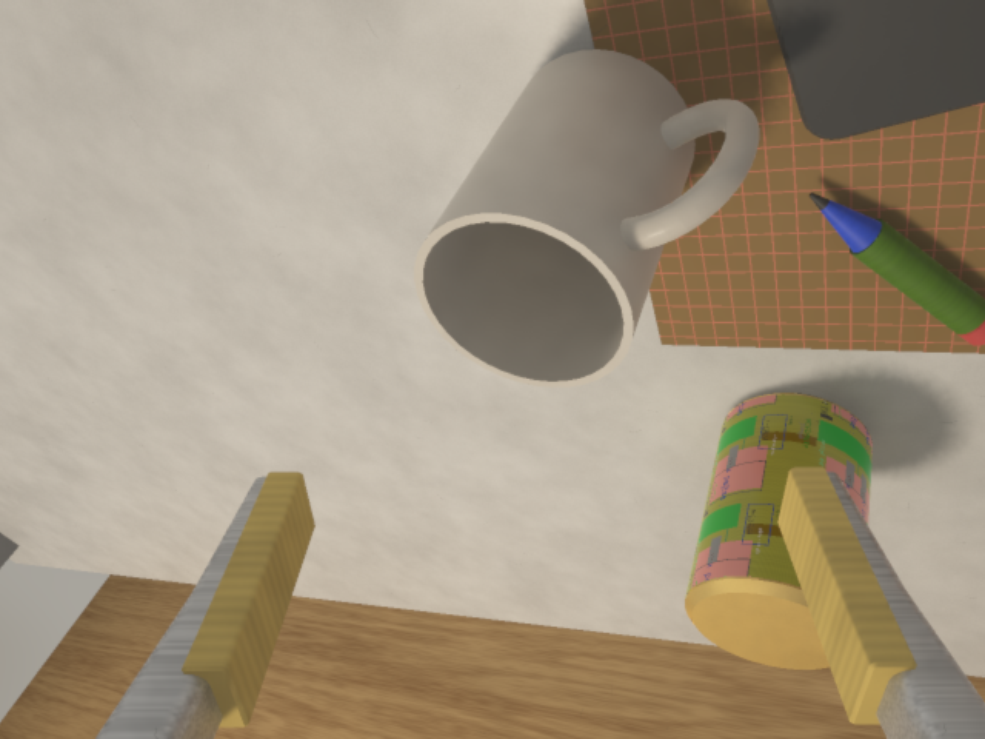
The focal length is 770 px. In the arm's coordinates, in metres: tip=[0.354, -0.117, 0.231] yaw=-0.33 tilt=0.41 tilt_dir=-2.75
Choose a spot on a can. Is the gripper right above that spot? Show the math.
Can: at (745, 533)
Where the gripper would land: (717, 36)
Error right in the picture ≈ 0.054 m
Error up in the picture ≈ -0.171 m
Picture right, in the arm's axes = (cos(yaw), sin(yaw)) = (cos(-0.33), sin(-0.33)) = (0.946, -0.324)
Picture up, in the arm's axes = (-sin(yaw), cos(yaw)) = (0.324, 0.946)
Move = error right · picture right + error up · picture up = 0.054 · (0.946, -0.324) + (-0.171) · (0.324, 0.946) = (-0.004, -0.179) m
New position = tip + move = (0.354, -0.117) + (-0.004, -0.179) = (0.350, -0.296) m
Distance to move = √((-0.004)² + (-0.179)²) = 0.179 m
Lined up (within 0.02 m)? 0.179 ≥ 0.02, so no
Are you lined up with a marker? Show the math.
Marker: at (914, 273)
Where the gripper would land: (717, 36)
Error right in the picture ≈ 0.088 m
Error up in the picture ≈ -0.070 m
Picture right, in the arm's axes = (cos(yaw), sin(yaw)) = (cos(-0.33), sin(-0.33)) = (0.946, -0.324)
Picture up, in the arm's axes = (-sin(yaw), cos(yaw)) = (0.324, 0.946)
Move = error right · picture right + error up · picture up = 0.088 · (0.946, -0.324) + (-0.070) · (0.324, 0.946) = (0.061, -0.095) m
New position = tip + move = (0.354, -0.117) + (0.061, -0.095) = (0.415, -0.212) m
Distance to move = √(0.061² + (-0.095)²) = 0.113 m
Lined up (within 0.02 m)? 0.113 ≥ 0.02, so no
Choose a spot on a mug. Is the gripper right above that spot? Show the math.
Mug: at (585, 194)
Where the gripper would land: (717, 36)
Error right in the picture ≈ -0.023 m
Error up in the picture ≈ -0.013 m
Picture right, in the arm's axes = (cos(yaw), sin(yaw)) = (cos(-0.33), sin(-0.33)) = (0.946, -0.324)
Picture up, in the arm's axes = (-sin(yaw), cos(yaw)) = (0.324, 0.946)
Move = error right · picture right + error up · picture up = -0.023 · (0.946, -0.324) + (-0.013) · (0.324, 0.946) = (-0.026, -0.005) m
New position = tip + move = (0.354, -0.117) + (-0.026, -0.005) = (0.328, -0.122) m
Distance to move = √((-0.026)² + (-0.005)²) = 0.026 m
Lined up (within 0.02 m)? 0.026 ≥ 0.02, so no
